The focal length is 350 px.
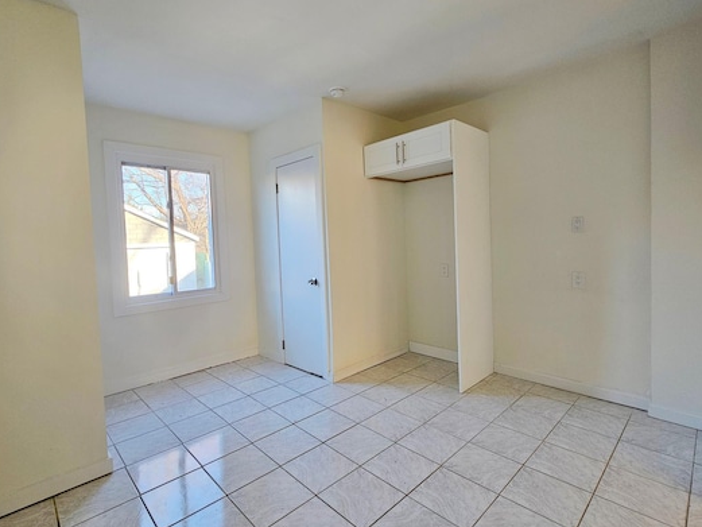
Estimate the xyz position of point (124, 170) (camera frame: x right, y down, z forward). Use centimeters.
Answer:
(-203, -84, 309)

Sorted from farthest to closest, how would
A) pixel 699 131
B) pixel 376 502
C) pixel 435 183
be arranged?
pixel 435 183, pixel 699 131, pixel 376 502

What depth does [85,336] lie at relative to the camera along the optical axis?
72.7 inches

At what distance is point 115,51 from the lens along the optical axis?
213cm

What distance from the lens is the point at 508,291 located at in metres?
3.10

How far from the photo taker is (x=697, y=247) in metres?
2.20

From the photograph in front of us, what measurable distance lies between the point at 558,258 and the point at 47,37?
3.51 metres

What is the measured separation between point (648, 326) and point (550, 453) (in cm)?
116

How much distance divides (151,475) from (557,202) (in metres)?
3.28

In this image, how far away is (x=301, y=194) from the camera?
3277mm

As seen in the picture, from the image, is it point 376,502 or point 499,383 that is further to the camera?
point 499,383

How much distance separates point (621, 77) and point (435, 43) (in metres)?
1.34

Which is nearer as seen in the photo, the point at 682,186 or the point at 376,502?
the point at 376,502

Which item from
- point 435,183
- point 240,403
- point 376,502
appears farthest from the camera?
point 435,183

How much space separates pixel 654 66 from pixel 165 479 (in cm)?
381

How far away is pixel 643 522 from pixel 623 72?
2.64 m

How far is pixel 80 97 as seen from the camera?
1824 millimetres

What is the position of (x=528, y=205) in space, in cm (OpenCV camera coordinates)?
(145, -48, 293)

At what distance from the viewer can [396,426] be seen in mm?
2391

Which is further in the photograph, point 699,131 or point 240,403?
point 240,403

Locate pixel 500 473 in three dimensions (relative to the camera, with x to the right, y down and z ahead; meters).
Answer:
(0.79, 1.11, 1.90)

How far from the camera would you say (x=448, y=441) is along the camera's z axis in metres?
2.21

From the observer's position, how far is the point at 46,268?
1.72m
